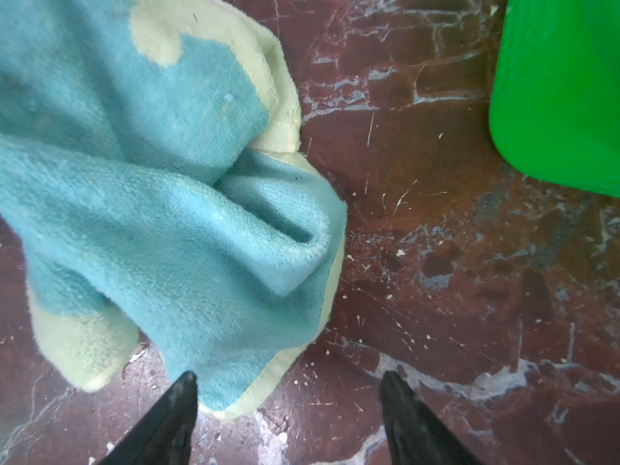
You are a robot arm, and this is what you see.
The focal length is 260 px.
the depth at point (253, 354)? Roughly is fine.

Somewhere near 13 cm.

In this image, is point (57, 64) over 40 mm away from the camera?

yes

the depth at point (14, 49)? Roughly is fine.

8 cm, roughly.

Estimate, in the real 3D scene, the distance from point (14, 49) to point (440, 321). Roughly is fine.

Roughly 21 cm in a straight line.

